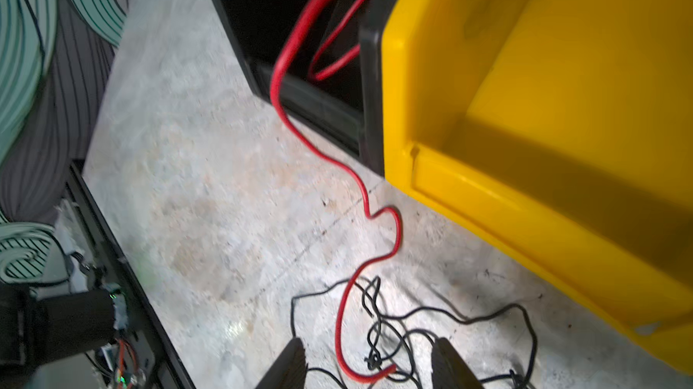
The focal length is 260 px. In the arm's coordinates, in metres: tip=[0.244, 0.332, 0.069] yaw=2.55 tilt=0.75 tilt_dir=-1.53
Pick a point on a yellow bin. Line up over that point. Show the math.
Yellow bin: pixel (554, 83)
Going straight down, the gripper lands at: (416, 308)
Offset right in the image ≈ 0.072 m
Offset up in the image ≈ 0.105 m
Image right, in the arm's axes = (cos(yaw), sin(yaw)) = (cos(2.55), sin(2.55)) = (-0.830, 0.558)
Image up, in the arm's axes = (-sin(yaw), cos(yaw)) = (-0.558, -0.830)
Move = offset right * image right + offset up * image up = 0.072 * (-0.830, 0.558) + 0.105 * (-0.558, -0.830) = (-0.118, -0.047) m
New position = tip + move = (0.244, 0.332) + (-0.118, -0.047) = (0.126, 0.285) m
Distance to move = sqrt((-0.118)^2 + (-0.047)^2) = 0.127 m
Lined up before moving (within 0.02 m)? 0.127 >= 0.02, so no
